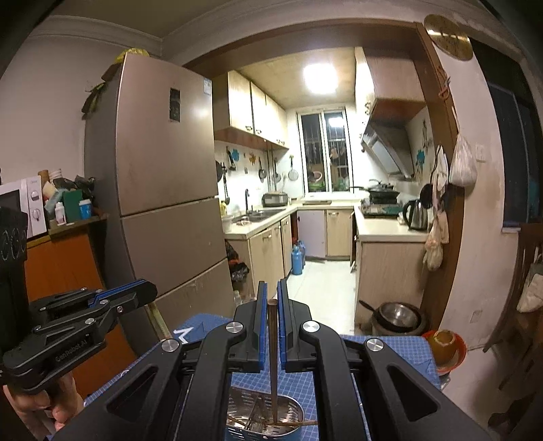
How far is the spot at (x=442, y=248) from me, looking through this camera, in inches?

Roughly 35.1 in.

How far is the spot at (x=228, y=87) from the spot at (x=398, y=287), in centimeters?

It's about 207.9 cm.

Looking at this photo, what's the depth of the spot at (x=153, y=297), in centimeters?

14.8 cm.

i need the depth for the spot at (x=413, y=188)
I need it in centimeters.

151.7 cm or so.

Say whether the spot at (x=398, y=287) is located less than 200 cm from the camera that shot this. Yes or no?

Yes.

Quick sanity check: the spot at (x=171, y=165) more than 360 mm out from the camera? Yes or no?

Yes.

